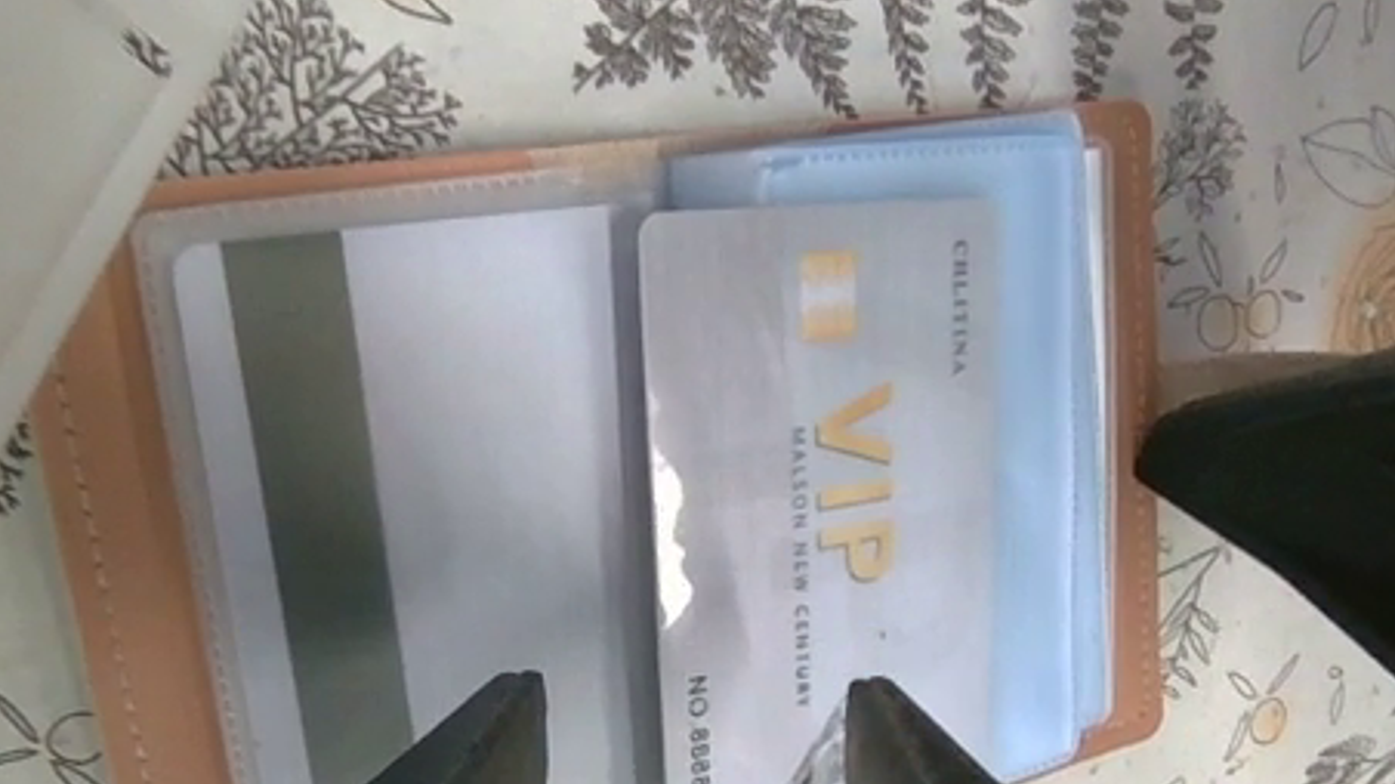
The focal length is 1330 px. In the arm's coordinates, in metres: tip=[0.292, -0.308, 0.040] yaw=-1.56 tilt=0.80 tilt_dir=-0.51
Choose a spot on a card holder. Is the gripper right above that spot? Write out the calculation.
Card holder: pixel (115, 421)
Where the gripper would land: (618, 652)
Offset right in the picture ≈ -0.057 m
Offset up in the picture ≈ 0.032 m
Picture right, in the arm's axes = (cos(yaw), sin(yaw)) = (cos(-1.56), sin(-1.56)) = (0.011, -1.000)
Picture up, in the arm's axes = (-sin(yaw), cos(yaw)) = (1.000, 0.011)
Move = offset right × picture right + offset up × picture up = -0.057 × (0.011, -1.000) + 0.032 × (1.000, 0.011) = (0.031, 0.057) m
Target = tip + move = (0.292, -0.308) + (0.031, 0.057) = (0.323, -0.251) m
Length of the move = √(0.031² + 0.057²) = 0.065 m
Lined up (within 0.02 m)? 0.065 ≥ 0.02, so no
